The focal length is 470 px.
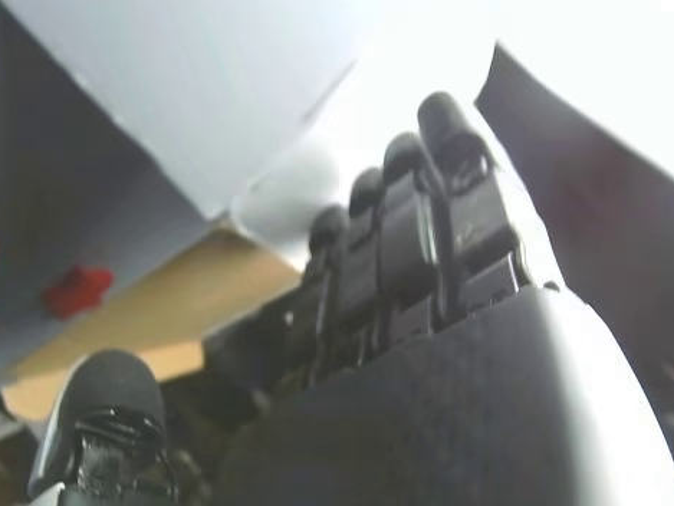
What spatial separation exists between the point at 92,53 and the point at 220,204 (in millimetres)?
93

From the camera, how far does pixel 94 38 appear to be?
0.669 ft

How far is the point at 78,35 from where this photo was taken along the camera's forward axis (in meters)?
0.207

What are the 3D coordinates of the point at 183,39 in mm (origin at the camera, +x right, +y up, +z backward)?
(-60, 83, -190)

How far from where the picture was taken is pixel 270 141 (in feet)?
0.566

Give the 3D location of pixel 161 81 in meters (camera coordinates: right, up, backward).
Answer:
(-0.069, 0.068, -0.191)

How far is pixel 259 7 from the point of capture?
0.181m

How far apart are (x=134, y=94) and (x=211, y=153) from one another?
1.82 inches

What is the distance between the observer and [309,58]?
172mm

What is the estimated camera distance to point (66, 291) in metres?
0.409

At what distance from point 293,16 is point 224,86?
0.035 meters

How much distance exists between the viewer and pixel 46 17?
8.42 inches

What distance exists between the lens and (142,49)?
0.642 feet

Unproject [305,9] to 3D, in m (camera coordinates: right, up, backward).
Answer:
(-0.011, 0.087, -0.176)

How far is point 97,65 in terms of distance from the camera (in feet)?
0.661
